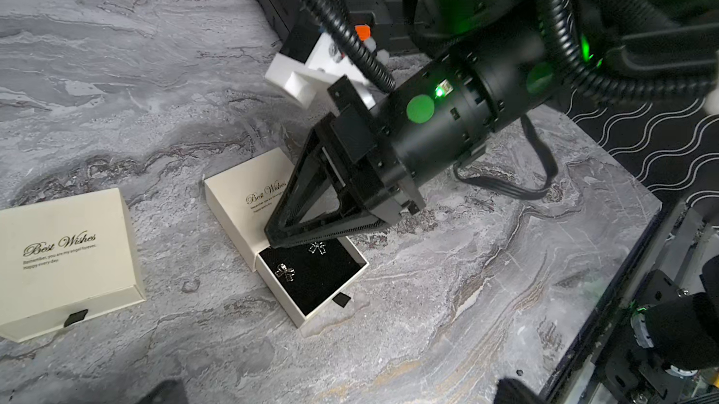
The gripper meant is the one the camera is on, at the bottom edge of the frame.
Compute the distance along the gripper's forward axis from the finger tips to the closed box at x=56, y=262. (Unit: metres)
I'd say 0.119 m.

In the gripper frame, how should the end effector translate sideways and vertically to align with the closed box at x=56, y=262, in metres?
It's 0.192 m to the left and 0.038 m down.

